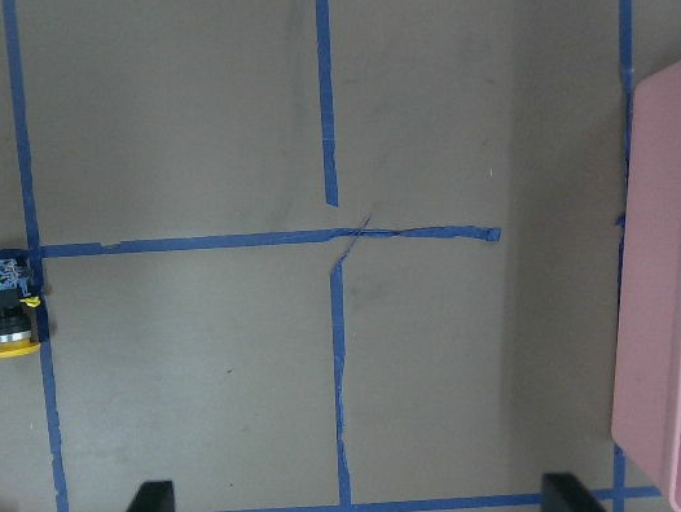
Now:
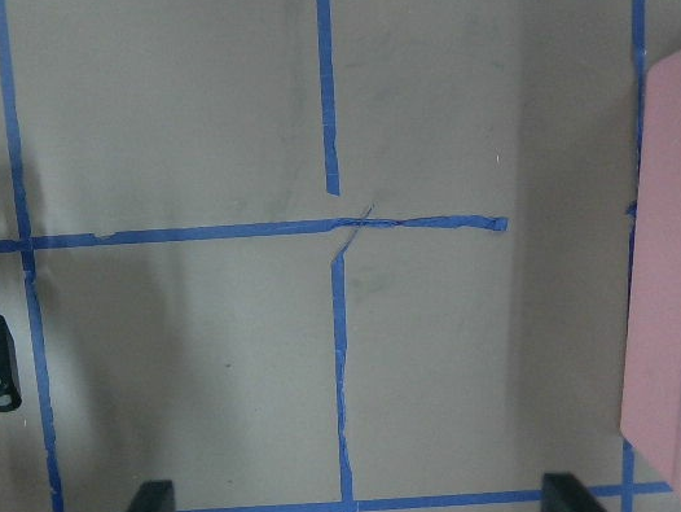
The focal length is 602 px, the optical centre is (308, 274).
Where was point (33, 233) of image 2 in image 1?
[41, 243]
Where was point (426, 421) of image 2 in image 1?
[422, 426]
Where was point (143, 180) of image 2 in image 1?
[148, 192]
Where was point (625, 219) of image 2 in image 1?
[615, 230]
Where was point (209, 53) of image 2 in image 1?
[212, 70]
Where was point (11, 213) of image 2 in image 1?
[19, 222]
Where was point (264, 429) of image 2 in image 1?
[265, 434]
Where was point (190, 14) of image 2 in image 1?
[195, 33]
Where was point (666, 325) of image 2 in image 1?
[653, 333]
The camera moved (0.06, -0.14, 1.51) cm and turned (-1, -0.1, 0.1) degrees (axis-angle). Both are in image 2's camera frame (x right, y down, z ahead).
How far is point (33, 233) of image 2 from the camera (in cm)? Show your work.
Same point in image 1: (41, 243)
Lens distortion: small
Without the rotation = (41, 243) rotated by (1, 0.1, -0.1) degrees = (42, 233)
Disparity in x = 42 - 33 = 9 px, too small to triangulate
Depth ≈ 47.0 cm
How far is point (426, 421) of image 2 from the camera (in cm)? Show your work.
Same point in image 1: (422, 426)
Lens distortion: small
Without the rotation = (422, 426) rotated by (1, 0.1, -0.1) degrees = (423, 415)
Disparity in y = 415 - 421 = -6 px, too small to triangulate
Depth ≈ 49.4 cm
